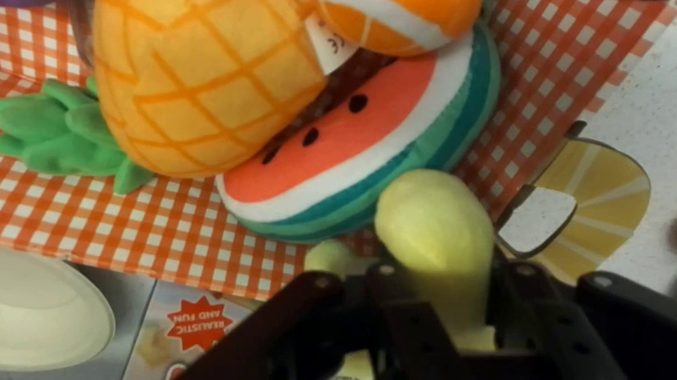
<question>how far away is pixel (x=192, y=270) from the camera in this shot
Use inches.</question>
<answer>~8 inches</answer>
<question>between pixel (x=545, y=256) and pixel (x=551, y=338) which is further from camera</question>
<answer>pixel (x=545, y=256)</answer>
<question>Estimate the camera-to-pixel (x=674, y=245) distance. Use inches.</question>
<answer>~13 inches</answer>
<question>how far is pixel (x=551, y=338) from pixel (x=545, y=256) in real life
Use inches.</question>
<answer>~4 inches</answer>
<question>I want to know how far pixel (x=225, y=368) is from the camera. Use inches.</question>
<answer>~4 inches</answer>
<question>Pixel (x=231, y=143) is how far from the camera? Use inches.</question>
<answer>~6 inches</answer>
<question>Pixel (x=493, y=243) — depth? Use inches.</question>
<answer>~6 inches</answer>
